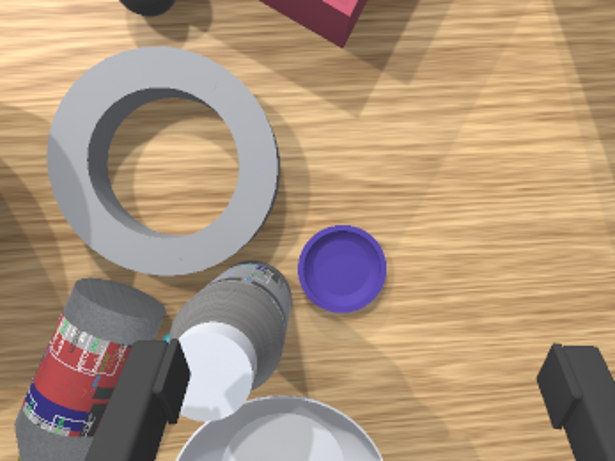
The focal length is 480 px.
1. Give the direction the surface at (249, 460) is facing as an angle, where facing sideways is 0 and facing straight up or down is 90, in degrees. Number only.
90
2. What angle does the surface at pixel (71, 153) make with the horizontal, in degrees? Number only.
0
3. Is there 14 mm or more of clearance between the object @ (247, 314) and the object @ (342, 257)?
Nope
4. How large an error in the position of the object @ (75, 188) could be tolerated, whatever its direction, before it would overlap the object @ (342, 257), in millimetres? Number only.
26
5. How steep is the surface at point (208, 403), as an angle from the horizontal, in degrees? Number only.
0
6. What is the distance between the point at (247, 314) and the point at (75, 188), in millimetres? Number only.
131
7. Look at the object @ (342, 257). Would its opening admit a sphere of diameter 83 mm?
Nope
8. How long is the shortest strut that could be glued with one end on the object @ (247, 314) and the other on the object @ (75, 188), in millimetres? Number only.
5
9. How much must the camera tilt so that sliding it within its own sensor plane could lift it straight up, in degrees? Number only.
87
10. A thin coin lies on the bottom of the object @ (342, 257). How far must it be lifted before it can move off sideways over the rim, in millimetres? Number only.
6
